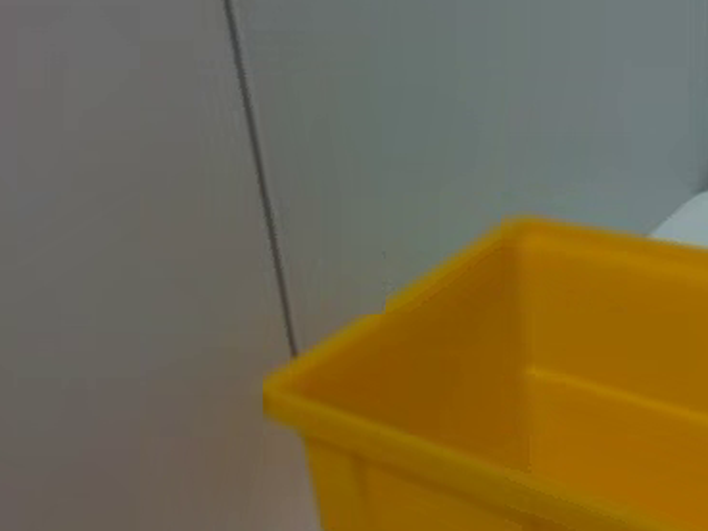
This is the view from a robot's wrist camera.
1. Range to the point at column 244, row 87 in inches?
15.6
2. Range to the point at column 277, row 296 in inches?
16.7
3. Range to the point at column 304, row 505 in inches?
18.0
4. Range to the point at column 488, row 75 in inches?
20.2
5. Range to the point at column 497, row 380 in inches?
16.9
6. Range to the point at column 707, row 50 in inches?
27.6
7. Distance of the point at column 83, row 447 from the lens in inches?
14.4
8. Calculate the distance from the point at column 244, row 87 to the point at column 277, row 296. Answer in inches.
3.1
